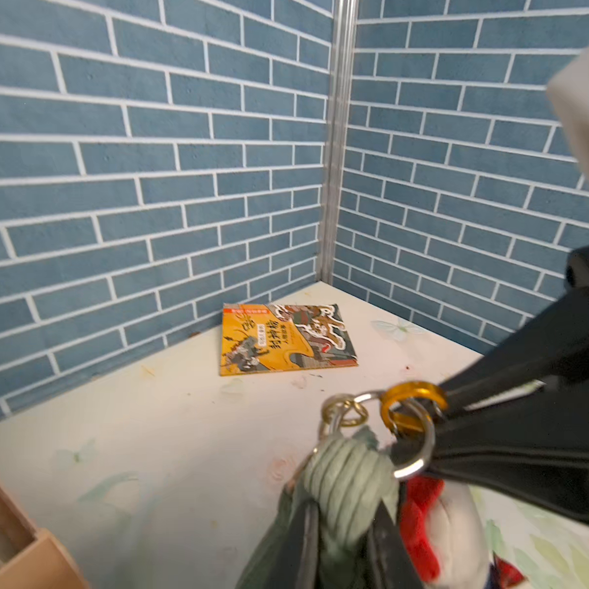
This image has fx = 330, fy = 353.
> In the direction the gripper is pointing, how far off is the gold carabiner at pixel (408, 388) in cm?
Approx. 3.3cm
> Before approaching the gold carabiner at pixel (408, 388), how far must I move horizontally and vertically to be lined up in cm?
Right 2.4cm, then up 1.2cm
